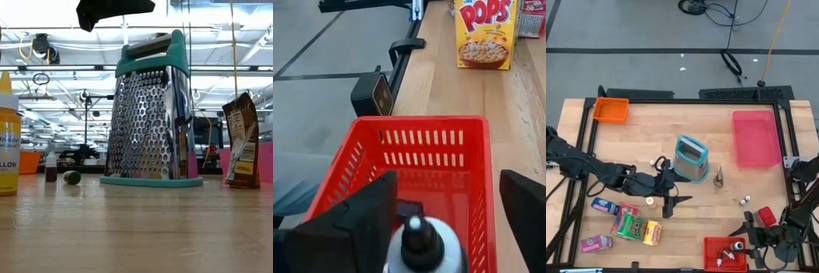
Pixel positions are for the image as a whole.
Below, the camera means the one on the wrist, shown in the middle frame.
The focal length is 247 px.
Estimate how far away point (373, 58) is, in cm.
218.8
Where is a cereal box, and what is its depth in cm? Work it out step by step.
Pixel: (485, 30)
Edge pixels: (456, 34), (516, 34)
Apparent size = 516 - 456 = 60 px
Physical size ≈ 7.5 cm
Distance = focal length * physical size / apparent size = 247 * 7.5 / 60 = 30.9 cm
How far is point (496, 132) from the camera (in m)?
0.26
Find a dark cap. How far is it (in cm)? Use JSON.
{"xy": [423, 246], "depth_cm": 7.8}
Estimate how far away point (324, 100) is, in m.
1.82
